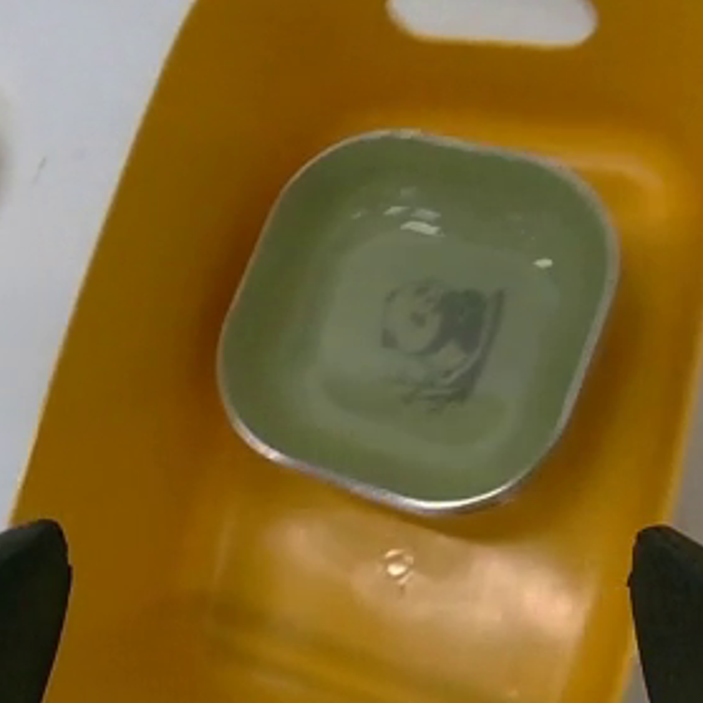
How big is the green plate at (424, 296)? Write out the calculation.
Physical size ~ 14.4 cm
Edges: (350, 486), (485, 147)
Apparent size = sqrt((485 - 350)**2 + (486 - 147)**2) = 365 px
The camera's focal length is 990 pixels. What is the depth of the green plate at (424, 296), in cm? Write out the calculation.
Distance = focal length * physical size / apparent size = 990 * 14.4 / 365 = 39.1 cm
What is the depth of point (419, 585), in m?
0.405
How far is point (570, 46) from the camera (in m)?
0.391
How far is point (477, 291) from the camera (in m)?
0.405
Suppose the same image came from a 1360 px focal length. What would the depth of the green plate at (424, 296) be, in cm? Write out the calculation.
Distance = focal length * physical size / apparent size = 1360 * 14.4 / 365 = 53.7 cm
